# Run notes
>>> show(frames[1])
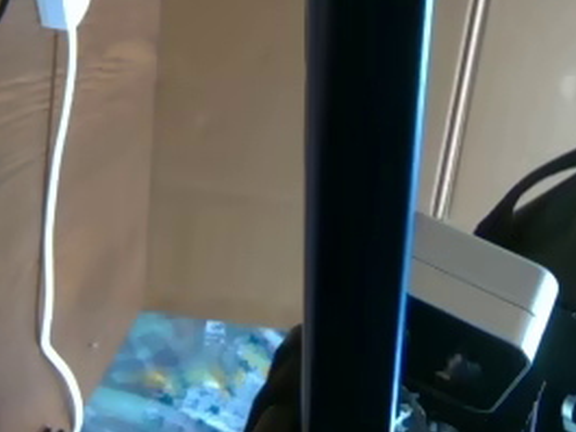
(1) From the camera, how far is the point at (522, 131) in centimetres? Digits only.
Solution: 100.0
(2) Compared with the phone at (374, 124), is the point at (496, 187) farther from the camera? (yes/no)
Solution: Yes.
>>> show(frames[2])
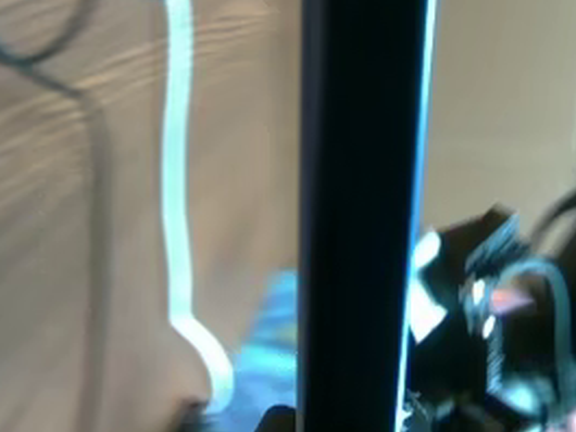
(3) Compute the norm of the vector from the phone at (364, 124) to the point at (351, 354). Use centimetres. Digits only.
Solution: 2.0
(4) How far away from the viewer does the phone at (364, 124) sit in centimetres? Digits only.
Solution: 5.4
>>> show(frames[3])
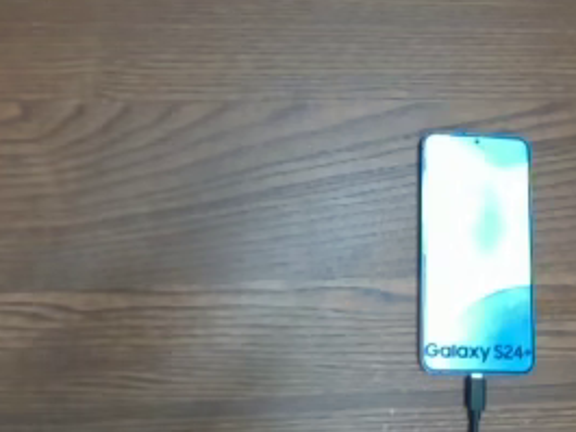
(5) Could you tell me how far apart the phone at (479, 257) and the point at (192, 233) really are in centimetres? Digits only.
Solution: 18.7
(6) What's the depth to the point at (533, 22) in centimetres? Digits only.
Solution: 49.7
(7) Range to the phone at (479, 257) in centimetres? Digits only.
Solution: 46.0
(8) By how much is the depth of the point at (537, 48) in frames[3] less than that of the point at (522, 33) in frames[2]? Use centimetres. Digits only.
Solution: 39.6
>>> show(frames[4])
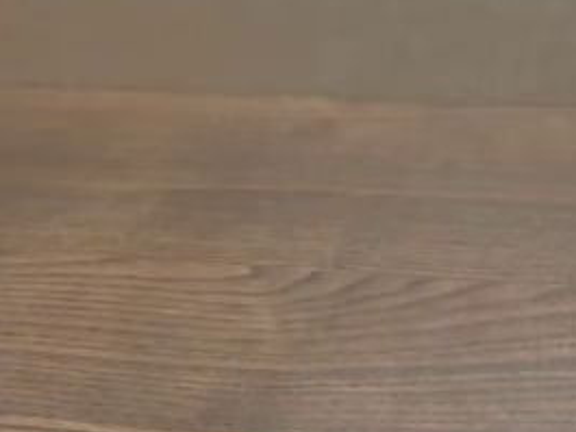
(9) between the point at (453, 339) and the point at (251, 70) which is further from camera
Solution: point at (251, 70)
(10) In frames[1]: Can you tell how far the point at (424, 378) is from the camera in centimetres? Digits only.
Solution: 19.3
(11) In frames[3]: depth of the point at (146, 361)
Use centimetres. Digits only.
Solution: 44.2
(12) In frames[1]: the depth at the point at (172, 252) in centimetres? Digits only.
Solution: 109.2
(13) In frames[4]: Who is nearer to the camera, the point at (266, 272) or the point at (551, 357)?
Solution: point at (551, 357)
